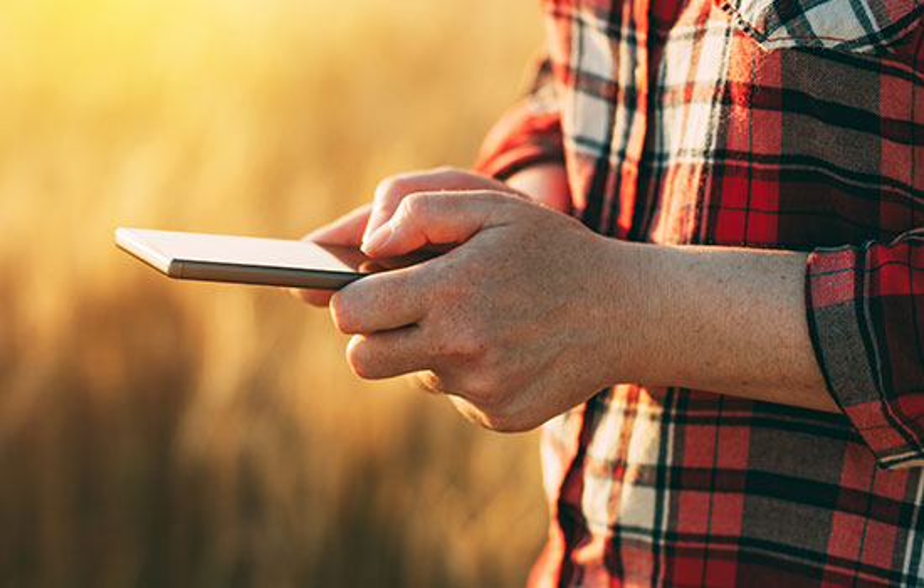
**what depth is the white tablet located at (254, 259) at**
67.1 cm from the camera.

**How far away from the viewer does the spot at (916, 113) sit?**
That's 67.2 cm.

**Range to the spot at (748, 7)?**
The depth is 68.6 cm.

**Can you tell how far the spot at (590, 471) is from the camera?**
Approximately 74.9 cm.

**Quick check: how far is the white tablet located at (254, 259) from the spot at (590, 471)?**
My estimate is 18.4 cm.

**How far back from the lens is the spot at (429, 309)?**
It's 66.5 cm away.

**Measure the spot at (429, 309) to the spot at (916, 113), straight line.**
It's about 20.9 cm.

